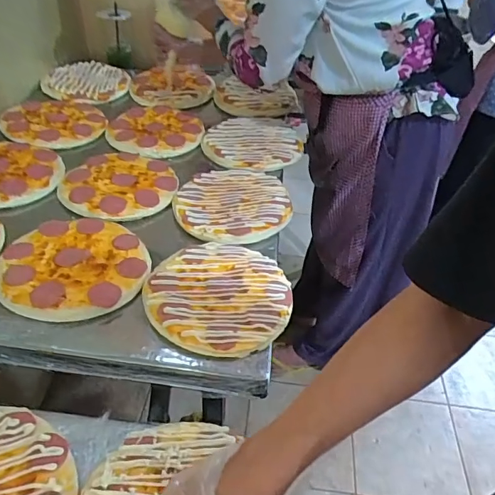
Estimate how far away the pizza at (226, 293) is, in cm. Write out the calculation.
Opposite edges: (141, 298), (292, 298)
Physical size ≈ 20.5 cm
Size in the image = 292 - 141 = 151 px
Focal length ≈ 450 px
Distance from the camera = focal length · physical size / size in the image = 450 · 20.5 / 151 = 61.1 cm
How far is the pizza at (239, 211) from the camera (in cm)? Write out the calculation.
Opposite edges: (172, 206), (292, 206)
Physical size ≈ 20.5 cm
Size in the image = 292 - 172 = 120 px
Distance from the camera = focal length · physical size / size in the image = 450 · 20.5 / 120 = 76.9 cm
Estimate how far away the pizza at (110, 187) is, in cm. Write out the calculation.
Opposite edges: (57, 187), (178, 187)
Physical size ≈ 21.6 cm
Size in the image = 178 - 57 = 121 px
Distance from the camera = focal length · physical size / size in the image = 450 · 21.6 / 121 = 80.3 cm
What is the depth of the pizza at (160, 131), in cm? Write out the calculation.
Opposite edges: (109, 123), (200, 142)
Physical size ≈ 19.9 cm
Size in the image = √((200 - 109)² + (142 - 123)²) = 93 px
Distance from the camera = focal length · physical size / size in the image = 450 · 19.9 / 93 = 96.3 cm
